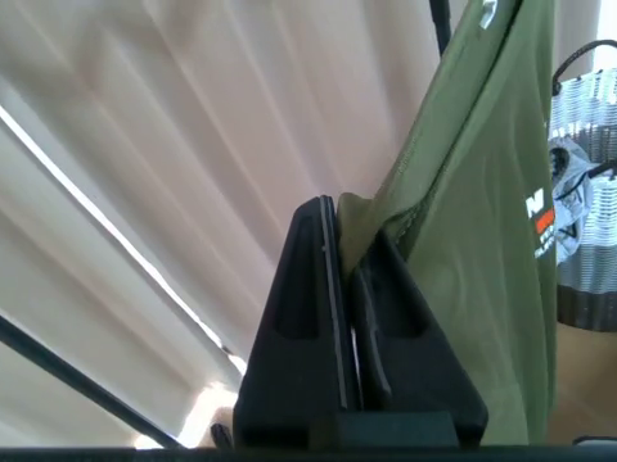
From the viewpoint of this photo, point 374,248 is 10.9 centimeters away.
The distance between the camera and point 566,222 comes out to 65.5 centimeters.
In the comparison between point 3,94 and point 246,128, the closer to the camera is point 3,94.
